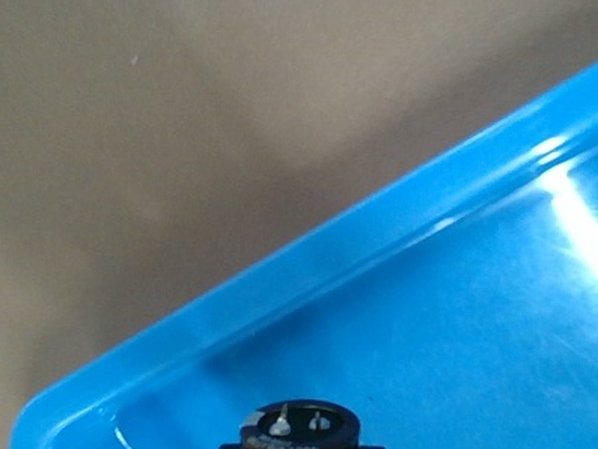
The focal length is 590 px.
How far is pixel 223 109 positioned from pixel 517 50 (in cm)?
8.7

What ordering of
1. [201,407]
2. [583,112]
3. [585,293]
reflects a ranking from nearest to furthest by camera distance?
[583,112], [585,293], [201,407]

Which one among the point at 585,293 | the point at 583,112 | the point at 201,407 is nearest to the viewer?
the point at 583,112

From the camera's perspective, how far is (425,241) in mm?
178

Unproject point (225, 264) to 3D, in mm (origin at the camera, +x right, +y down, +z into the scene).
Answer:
(-24, 14, 196)

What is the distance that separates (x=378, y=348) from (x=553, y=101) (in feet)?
0.308

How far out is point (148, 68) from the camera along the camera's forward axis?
0.184m

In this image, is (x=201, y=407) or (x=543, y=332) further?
(x=201, y=407)

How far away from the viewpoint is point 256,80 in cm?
18.0

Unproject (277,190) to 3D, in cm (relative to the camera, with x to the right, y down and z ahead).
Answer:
(-0.6, -1.0, 18.7)

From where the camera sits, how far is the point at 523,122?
0.459 ft

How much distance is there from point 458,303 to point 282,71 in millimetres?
89

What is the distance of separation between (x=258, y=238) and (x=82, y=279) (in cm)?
6.5

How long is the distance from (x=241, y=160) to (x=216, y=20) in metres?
0.041

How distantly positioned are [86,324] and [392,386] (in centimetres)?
11.0

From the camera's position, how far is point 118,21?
7.18 inches

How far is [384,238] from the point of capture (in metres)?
0.153

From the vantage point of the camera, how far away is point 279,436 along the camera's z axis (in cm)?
13.6

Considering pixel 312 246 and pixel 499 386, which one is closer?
pixel 312 246

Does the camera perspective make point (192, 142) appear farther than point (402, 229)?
Yes

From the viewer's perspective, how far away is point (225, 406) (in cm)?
20.5

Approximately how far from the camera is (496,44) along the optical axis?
166 millimetres

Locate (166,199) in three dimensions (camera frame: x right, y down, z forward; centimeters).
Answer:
(-4.3, -0.8, 19.4)
